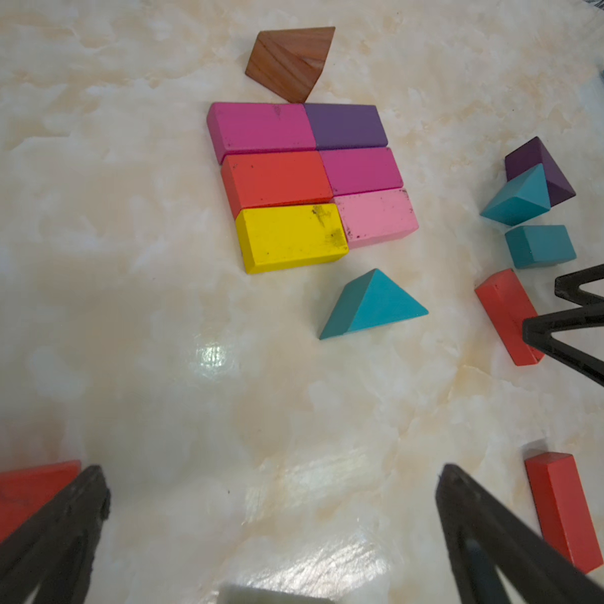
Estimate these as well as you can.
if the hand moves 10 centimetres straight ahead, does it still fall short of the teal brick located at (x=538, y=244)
yes

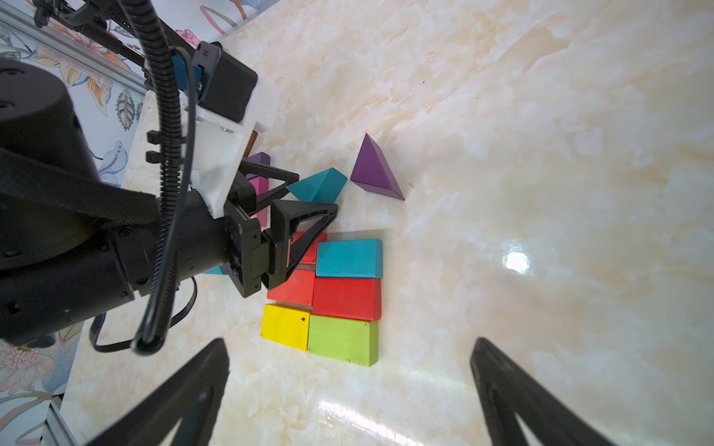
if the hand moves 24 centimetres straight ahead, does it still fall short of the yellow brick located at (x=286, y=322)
no

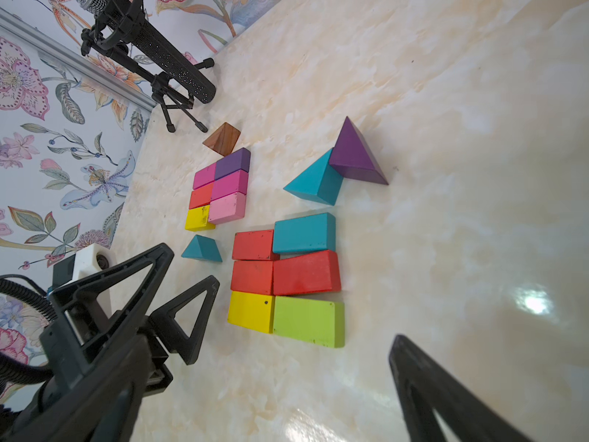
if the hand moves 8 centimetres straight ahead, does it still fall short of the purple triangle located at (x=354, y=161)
yes

